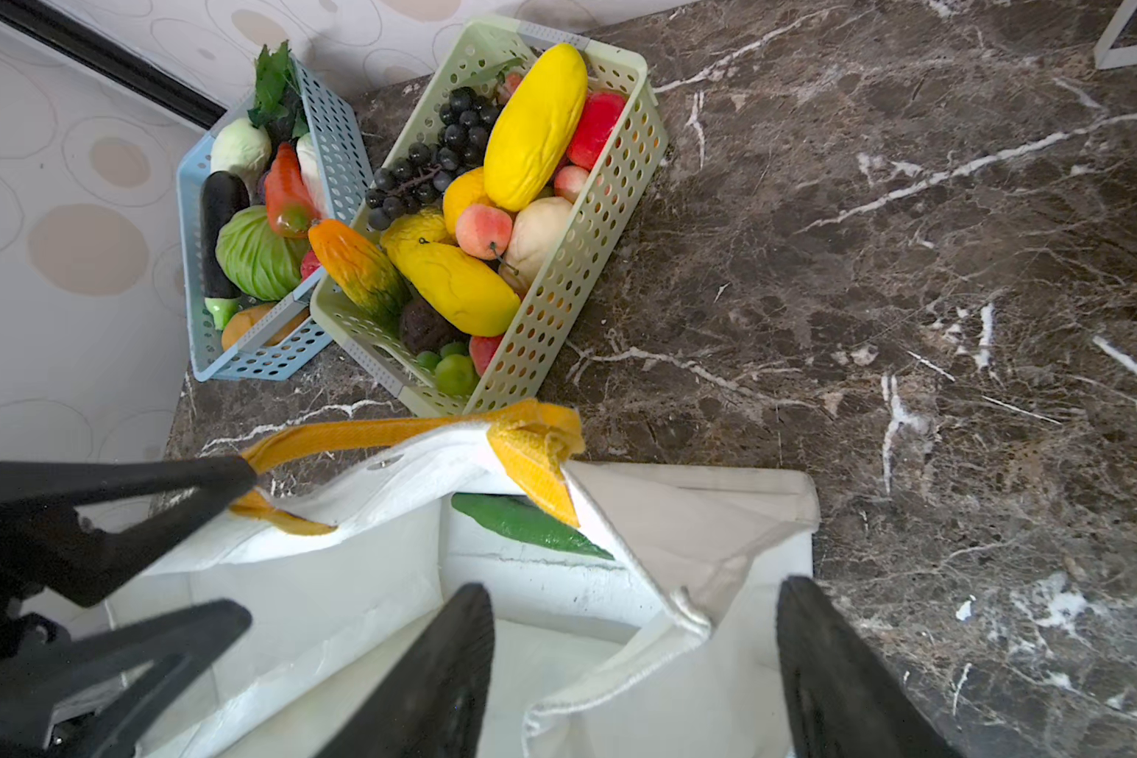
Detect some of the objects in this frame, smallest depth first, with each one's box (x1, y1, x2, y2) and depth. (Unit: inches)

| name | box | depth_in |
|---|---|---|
| yellow mango | [386, 238, 520, 337] | 14.1 |
| yellow mango | [484, 43, 587, 212] | 14.4 |
| peach | [456, 204, 513, 260] | 14.8 |
| green cucumber | [451, 493, 612, 560] | 15.0 |
| green plastic basket | [311, 16, 668, 417] | 15.2 |
| peach | [469, 336, 503, 375] | 15.2 |
| red apple | [567, 91, 626, 170] | 15.5 |
| yellow mango | [442, 167, 494, 236] | 16.0 |
| yellow papaya | [308, 219, 408, 327] | 16.2 |
| peach | [553, 165, 589, 203] | 16.4 |
| yellow mango | [380, 208, 454, 264] | 17.3 |
| red bell pepper | [263, 142, 320, 238] | 18.7 |
| green cabbage | [216, 205, 309, 302] | 19.3 |
| blue plastic basket | [177, 60, 370, 381] | 20.9 |
| green cucumber | [200, 171, 249, 330] | 21.0 |
| green cabbage | [210, 118, 272, 184] | 21.6 |

